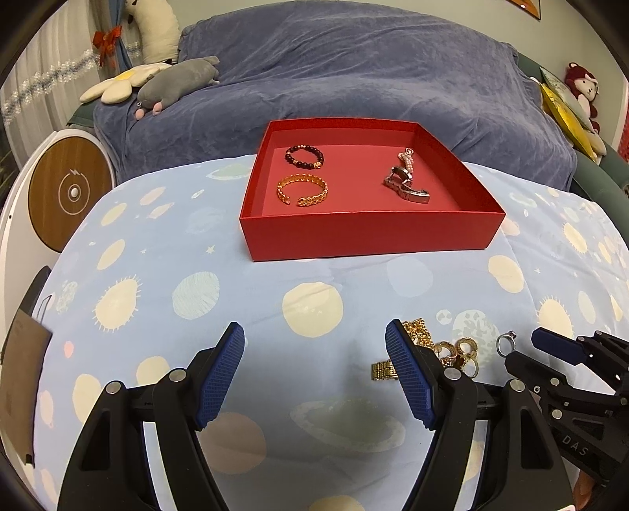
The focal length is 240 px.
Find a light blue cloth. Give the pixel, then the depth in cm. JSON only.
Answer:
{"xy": [157, 283], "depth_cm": 19.8}

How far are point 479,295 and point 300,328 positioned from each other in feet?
0.518

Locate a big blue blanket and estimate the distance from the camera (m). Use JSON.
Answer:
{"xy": [374, 71], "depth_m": 0.796}

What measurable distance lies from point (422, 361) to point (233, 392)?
0.123 m

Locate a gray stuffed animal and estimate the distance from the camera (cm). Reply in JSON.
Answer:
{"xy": [177, 83], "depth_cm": 68.1}

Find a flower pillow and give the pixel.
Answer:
(118,83)

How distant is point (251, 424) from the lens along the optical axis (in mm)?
128

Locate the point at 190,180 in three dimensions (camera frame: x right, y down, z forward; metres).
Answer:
(-0.185, -0.124, 0.312)

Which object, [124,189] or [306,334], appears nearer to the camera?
[306,334]

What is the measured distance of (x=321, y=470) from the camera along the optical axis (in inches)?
4.26

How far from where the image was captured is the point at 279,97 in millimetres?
661

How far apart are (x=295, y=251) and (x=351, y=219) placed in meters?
0.054

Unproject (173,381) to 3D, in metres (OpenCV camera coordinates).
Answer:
(-0.049, 0.040, 0.066)

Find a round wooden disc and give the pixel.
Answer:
[68,195]

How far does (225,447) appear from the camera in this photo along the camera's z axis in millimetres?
115

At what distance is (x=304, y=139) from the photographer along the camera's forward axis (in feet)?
1.131

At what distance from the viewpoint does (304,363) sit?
15.5 centimetres

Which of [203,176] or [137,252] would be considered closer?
[137,252]

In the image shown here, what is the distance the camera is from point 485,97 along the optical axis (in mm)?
723

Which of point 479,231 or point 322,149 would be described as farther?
point 322,149

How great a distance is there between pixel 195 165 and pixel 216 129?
1.572ft

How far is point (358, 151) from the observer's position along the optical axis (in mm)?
341
